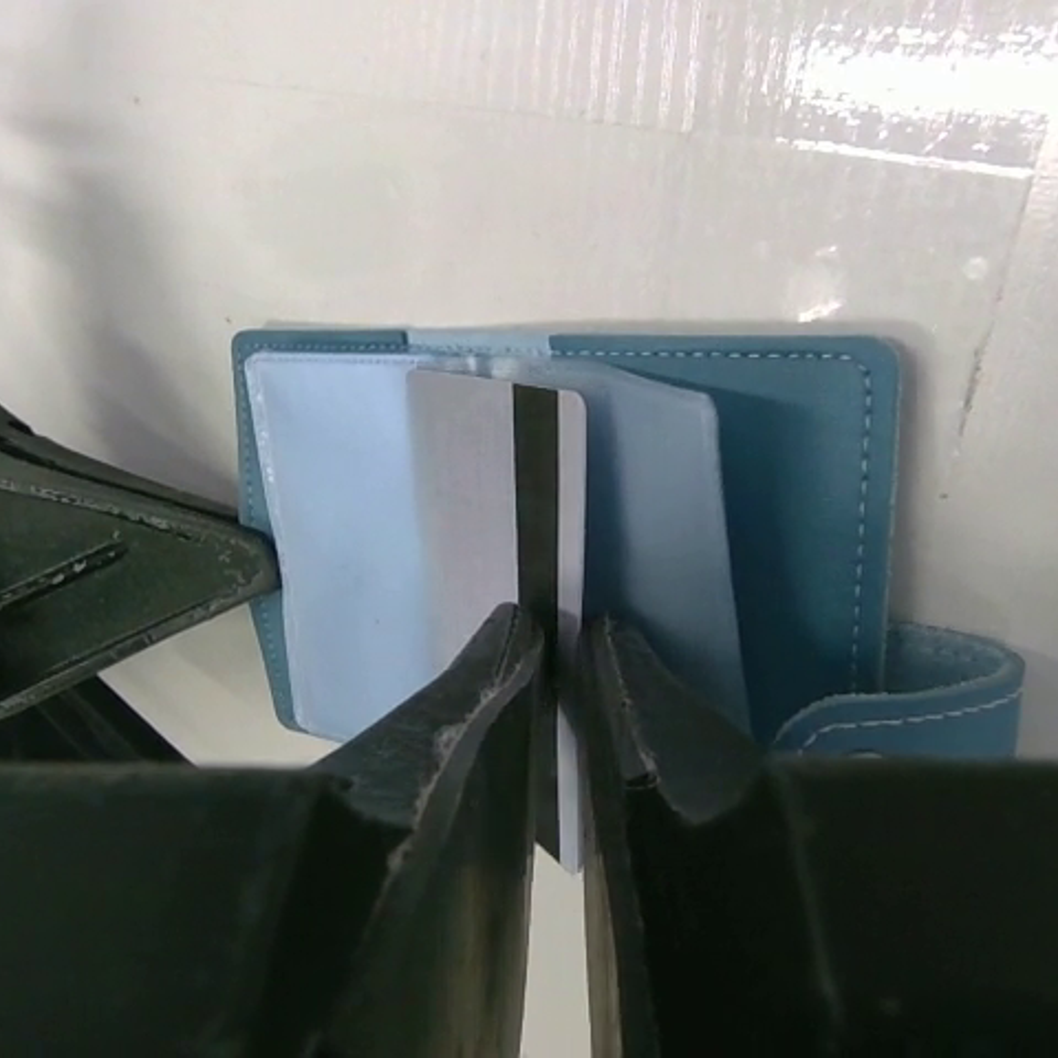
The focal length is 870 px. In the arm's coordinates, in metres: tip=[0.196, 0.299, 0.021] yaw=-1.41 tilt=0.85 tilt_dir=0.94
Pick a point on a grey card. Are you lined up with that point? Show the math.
Grey card: pixel (494, 497)
Going straight down, the gripper lands at: (566, 640)
Offset right in the picture ≈ -0.015 m
Offset up in the picture ≈ 0.023 m
Picture right, in the arm's axes = (cos(yaw), sin(yaw)) = (cos(-1.41), sin(-1.41)) = (0.160, -0.987)
Picture up, in the arm's axes = (-sin(yaw), cos(yaw)) = (0.987, 0.160)
Move = offset right × picture right + offset up × picture up = -0.015 × (0.160, -0.987) + 0.023 × (0.987, 0.160) = (0.020, 0.018) m
New position = tip + move = (0.196, 0.299) + (0.020, 0.018) = (0.216, 0.317) m
Distance to move = √(0.020² + 0.018²) = 0.027 m
Lined up (within 0.02 m)? 0.027 ≥ 0.02, so no
